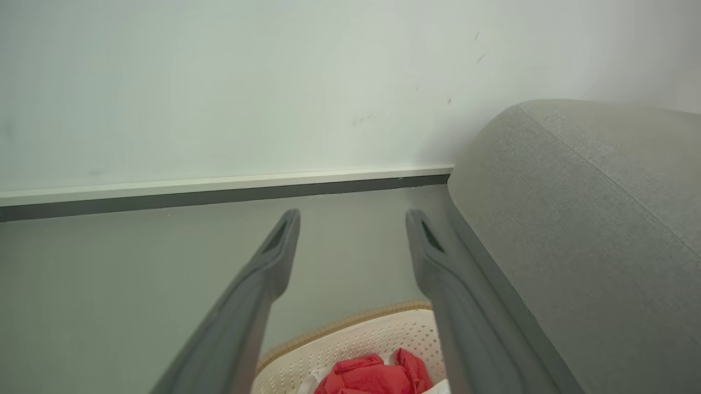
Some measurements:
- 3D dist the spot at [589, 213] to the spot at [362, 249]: 38 centimeters.
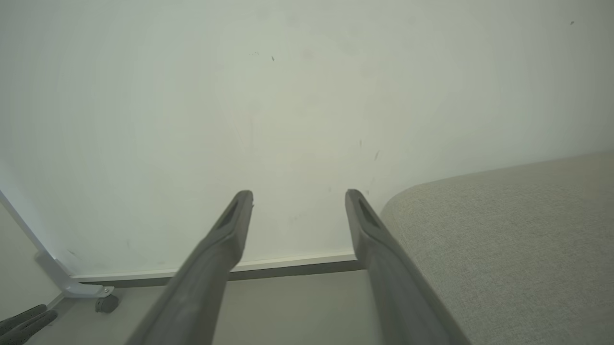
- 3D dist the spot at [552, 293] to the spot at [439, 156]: 37 centimeters.
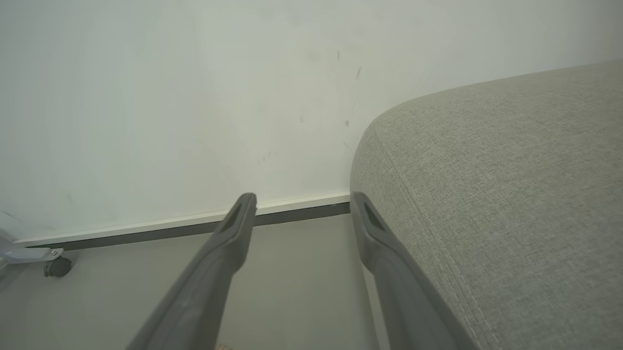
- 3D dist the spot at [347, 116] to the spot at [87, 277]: 81 centimeters.
